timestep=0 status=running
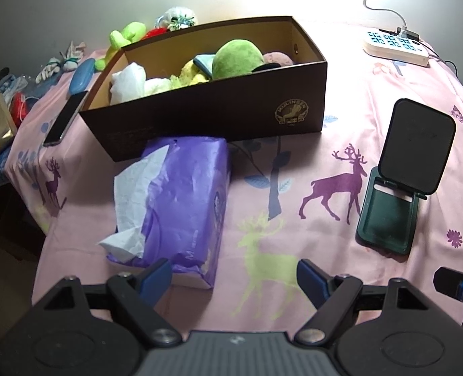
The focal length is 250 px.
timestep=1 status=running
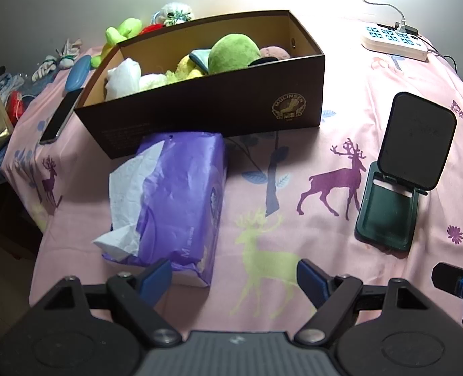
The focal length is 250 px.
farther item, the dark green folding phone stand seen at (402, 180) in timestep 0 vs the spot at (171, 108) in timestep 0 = The spot at (171, 108) in timestep 0
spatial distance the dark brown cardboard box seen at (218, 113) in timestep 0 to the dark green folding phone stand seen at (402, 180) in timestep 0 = 219 mm
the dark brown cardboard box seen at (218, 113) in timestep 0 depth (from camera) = 291 mm
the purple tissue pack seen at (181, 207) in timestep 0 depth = 220 mm
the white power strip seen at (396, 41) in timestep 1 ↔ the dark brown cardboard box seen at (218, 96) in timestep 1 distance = 469 mm
